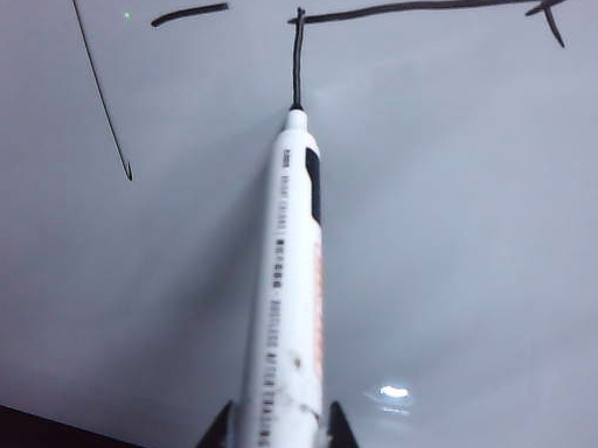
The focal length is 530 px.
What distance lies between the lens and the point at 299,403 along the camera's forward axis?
3.65 inches

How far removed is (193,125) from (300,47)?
0.177 ft

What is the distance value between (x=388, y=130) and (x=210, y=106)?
0.206 feet

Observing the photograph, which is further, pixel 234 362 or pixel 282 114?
pixel 234 362

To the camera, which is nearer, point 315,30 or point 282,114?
point 315,30

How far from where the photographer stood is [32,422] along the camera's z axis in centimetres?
42.4

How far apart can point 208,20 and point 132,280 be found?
14.3 cm

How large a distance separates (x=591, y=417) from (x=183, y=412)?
0.722 ft

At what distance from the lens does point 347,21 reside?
0.149 metres

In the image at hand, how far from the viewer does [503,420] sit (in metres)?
0.226

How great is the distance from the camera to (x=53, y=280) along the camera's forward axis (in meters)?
0.288

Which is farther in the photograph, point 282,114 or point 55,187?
point 55,187

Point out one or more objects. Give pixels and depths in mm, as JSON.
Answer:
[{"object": "marker pen", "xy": [287, 279], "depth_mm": 115}]

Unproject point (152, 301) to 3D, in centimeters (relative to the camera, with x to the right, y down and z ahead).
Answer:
(-7.1, 3.8, 26.7)

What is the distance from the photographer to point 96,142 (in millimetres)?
216

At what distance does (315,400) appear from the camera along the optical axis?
95mm

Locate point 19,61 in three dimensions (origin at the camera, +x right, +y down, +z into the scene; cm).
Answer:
(-10.4, -6.1, 20.5)

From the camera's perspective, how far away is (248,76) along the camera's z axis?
172 mm
